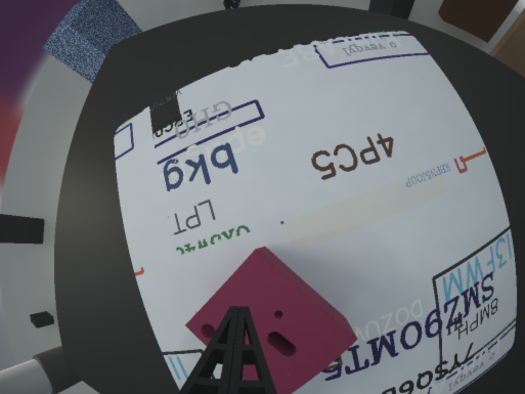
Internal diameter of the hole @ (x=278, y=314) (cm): 0.5
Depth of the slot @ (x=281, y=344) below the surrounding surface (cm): 1.8
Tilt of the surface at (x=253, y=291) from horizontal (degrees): 0
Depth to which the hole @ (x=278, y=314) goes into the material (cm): 0.4
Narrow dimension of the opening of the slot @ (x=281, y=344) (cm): 1.0
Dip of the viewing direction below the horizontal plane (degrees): 76
